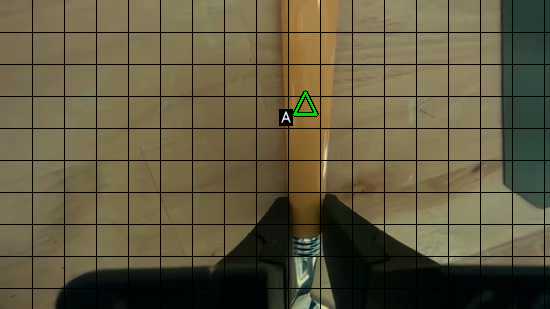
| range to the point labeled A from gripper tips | 0.045 m |
